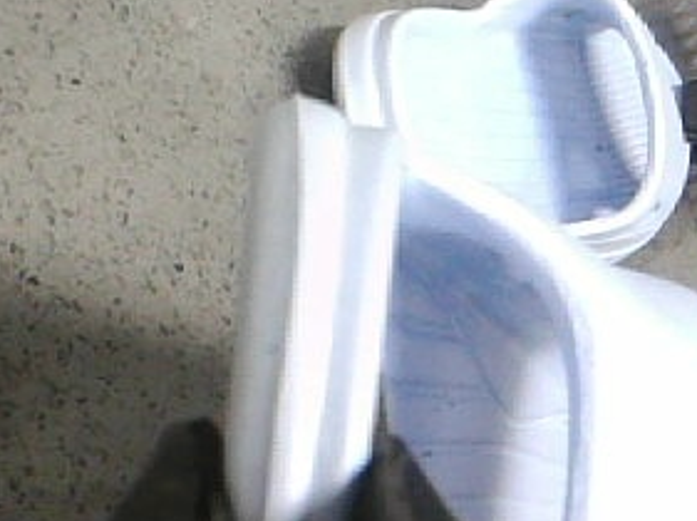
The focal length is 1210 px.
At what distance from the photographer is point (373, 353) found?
0.116 meters

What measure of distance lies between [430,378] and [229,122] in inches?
6.51

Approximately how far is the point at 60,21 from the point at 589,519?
199mm

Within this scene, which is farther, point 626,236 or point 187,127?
point 626,236

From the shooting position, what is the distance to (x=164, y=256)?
0.297 metres

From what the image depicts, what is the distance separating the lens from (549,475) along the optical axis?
0.582 feet

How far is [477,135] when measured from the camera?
16.88 inches

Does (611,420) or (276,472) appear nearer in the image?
(276,472)

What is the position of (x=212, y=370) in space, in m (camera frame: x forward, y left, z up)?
(0.296, 0.033, -0.027)

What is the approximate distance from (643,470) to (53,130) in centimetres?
17.4

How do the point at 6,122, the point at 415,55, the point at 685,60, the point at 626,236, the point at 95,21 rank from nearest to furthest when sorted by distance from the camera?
the point at 6,122
the point at 95,21
the point at 415,55
the point at 626,236
the point at 685,60

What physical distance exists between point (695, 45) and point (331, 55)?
362mm

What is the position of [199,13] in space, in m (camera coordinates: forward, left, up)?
(0.345, 0.043, 0.071)

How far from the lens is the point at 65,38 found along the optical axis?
0.977ft

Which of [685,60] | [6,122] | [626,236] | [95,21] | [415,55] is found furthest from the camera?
[685,60]

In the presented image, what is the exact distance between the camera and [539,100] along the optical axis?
46.2 cm

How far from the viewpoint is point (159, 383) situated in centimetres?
28.0

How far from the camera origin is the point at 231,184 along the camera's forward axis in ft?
1.075

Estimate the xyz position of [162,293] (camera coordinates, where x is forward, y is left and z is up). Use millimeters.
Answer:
(292, 45, -8)

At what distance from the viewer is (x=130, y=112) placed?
1.006ft

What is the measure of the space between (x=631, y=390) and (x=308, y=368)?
63 millimetres

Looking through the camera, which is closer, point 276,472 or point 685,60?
point 276,472

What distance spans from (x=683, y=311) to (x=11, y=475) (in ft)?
0.446
